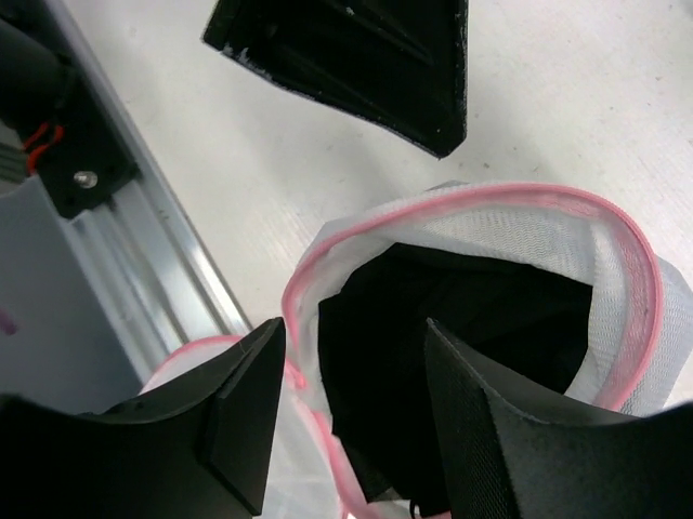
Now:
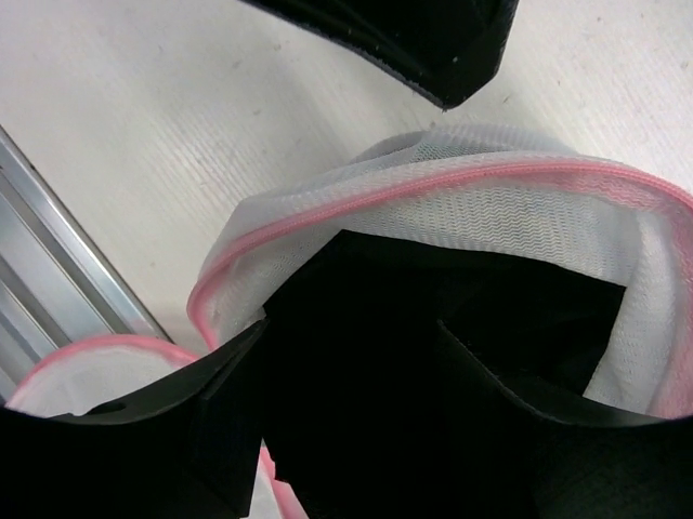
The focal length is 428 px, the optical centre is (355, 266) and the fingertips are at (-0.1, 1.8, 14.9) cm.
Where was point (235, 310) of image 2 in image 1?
[313, 303]
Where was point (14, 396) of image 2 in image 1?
[150, 379]
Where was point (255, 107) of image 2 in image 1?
[340, 177]
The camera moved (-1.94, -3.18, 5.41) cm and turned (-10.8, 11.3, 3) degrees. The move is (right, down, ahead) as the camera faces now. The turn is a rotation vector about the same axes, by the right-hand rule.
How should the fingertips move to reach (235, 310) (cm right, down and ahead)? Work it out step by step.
Match in image 1: (313, 303)
Lens distortion: small
Corrected for the turn = (313, 303) rotated by (10.8, -11.3, -3) degrees = (225, 226)
Shift in y = 226 − 310 = -84 px
Pixels from centre = 226 − 266 = -40 px
Depth = (focal length × move down − pixels from centre × move ahead) ÷ shift = (428 × (-3.18) − (-40) × 5.41) ÷ (-84) = (-1361.04 − (-216.4)) ÷ (-84) = -1144.64 ÷ (-84) = 13.6 cm
Right of the camera = (x − centre x) × depth ÷ focal length = (235 − 355) × 13.6 ÷ 428 = -3.8 cm
Down from the camera = (y − centre y) × depth ÷ focal length = (310 − 266) × 13.6 ÷ 428 = 1.4 cm
From the fingertips = (right, down, depth) − fingertips = (-3.8, 1.4, 13.6) − (-0.1, 1.8, 14.9) = (-3.7, -0.4, -1.3) cm
Would closing now pinch that exact spot? maybe
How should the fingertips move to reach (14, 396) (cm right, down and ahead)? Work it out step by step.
Match in image 1: (150, 379)
Lens distortion: small
Corrected for the turn = (150, 379) rotated by (10.8, -11.3, -3) degrees = (49, 318)
Shift in y = 318 − 396 = -78 px
Pixels from centre = 318 − 266 = 52 px
Depth = (focal length × move down − pixels from centre × move ahead) ÷ shift = (428 × (-3.18) − 52 × 5.41) ÷ (-78) = (-1361.04 − 281.32) ÷ (-78) = -1642.36 ÷ (-78) = 21.1 cm
Right of the camera ≈ -17.1 cm
Down from the camera ≈ 6.5 cm
From the fingertips = (right, down, depth) − fingertips = (-17.1, 6.5, 21.1) − (-0.1, 1.8, 14.9) = (-17.0, 4.7, 6.2) cm
Would closing now pinch that exact spot? no
